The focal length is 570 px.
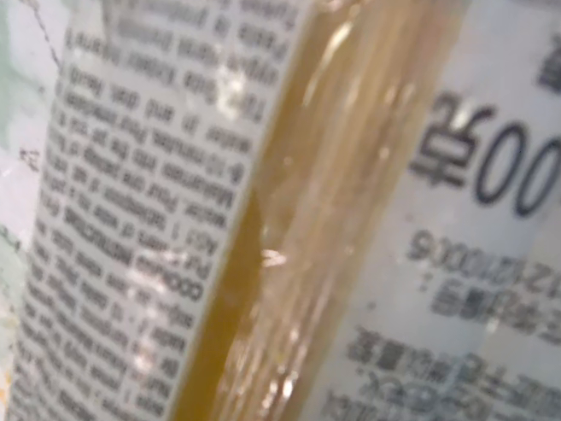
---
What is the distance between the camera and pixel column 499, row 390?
About 69 millimetres from the camera.
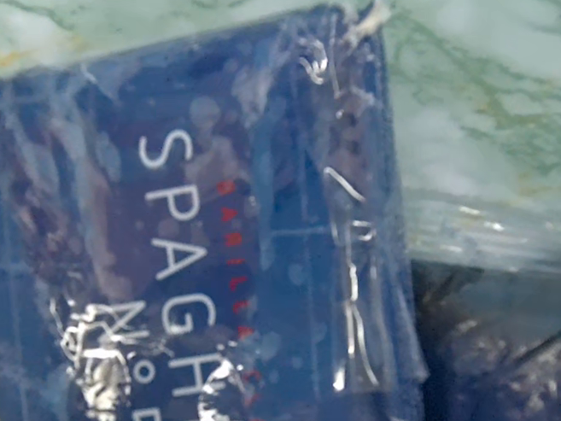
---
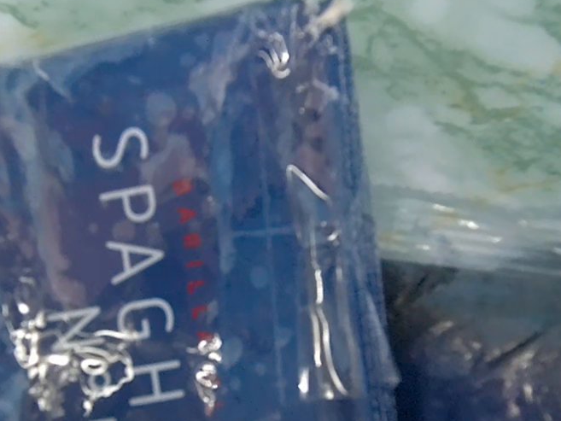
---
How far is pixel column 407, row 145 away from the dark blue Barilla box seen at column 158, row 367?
Around 67 millimetres.
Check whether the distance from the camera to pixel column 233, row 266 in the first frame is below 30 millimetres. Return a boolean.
False
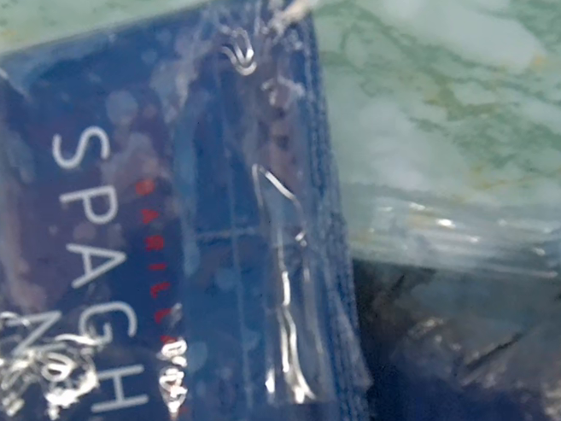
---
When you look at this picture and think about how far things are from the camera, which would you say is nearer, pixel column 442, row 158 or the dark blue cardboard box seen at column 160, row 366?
The dark blue cardboard box seen at column 160, row 366 is nearer the lens.
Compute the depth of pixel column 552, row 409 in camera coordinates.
Looks like 90 millimetres.
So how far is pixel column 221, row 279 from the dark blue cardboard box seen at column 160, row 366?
Looks like 15 millimetres.
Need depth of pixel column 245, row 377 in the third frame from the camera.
Maybe 85 millimetres.
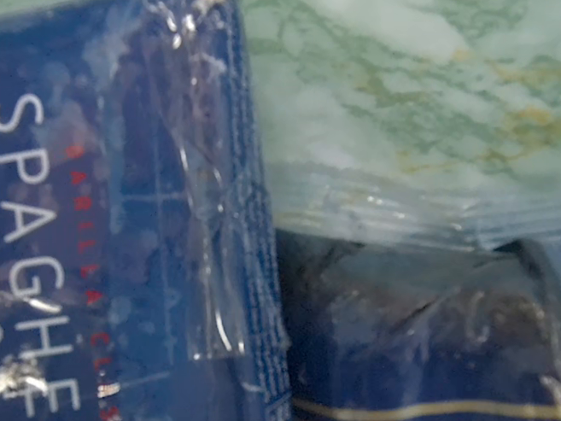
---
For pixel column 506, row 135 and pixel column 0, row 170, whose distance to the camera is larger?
Pixel column 506, row 135 is farther.
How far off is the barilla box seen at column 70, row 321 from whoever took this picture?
It's about 85 millimetres away.
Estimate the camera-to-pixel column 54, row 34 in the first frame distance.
Roughly 105 millimetres.
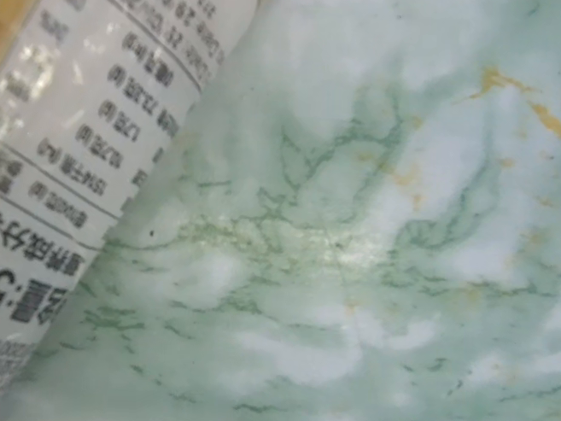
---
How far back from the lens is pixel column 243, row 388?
It's about 132 millimetres away.
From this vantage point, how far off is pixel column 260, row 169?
About 132 millimetres.
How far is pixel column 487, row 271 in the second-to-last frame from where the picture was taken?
Looks like 99 millimetres.
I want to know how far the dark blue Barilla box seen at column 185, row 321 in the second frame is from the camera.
88 millimetres or so.
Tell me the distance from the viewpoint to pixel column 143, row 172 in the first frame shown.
The depth is 68 millimetres.
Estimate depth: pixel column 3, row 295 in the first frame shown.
114 millimetres or so.
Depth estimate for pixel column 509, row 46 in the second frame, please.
That's 130 millimetres.
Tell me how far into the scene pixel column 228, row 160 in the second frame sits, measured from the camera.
Its depth is about 92 millimetres.
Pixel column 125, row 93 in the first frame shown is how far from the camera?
The camera is 68 millimetres from pixel column 125, row 93 in the first frame shown.
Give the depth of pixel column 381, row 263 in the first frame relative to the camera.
Looks like 65 millimetres.
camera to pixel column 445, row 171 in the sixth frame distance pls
143 millimetres, roughly.
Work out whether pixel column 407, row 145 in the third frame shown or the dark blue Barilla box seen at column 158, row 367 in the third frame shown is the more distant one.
Pixel column 407, row 145 in the third frame shown is the farther one.
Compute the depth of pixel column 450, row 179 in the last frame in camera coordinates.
Roughly 143 millimetres.
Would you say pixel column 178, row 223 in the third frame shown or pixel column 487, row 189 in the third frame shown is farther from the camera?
Pixel column 487, row 189 in the third frame shown, it's more distant.
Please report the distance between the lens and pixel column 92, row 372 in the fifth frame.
That's 85 millimetres.
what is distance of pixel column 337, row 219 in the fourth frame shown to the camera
The depth is 96 millimetres.
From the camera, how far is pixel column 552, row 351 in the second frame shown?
It's roughly 102 millimetres from the lens.
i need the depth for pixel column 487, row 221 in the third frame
123 millimetres from the camera.
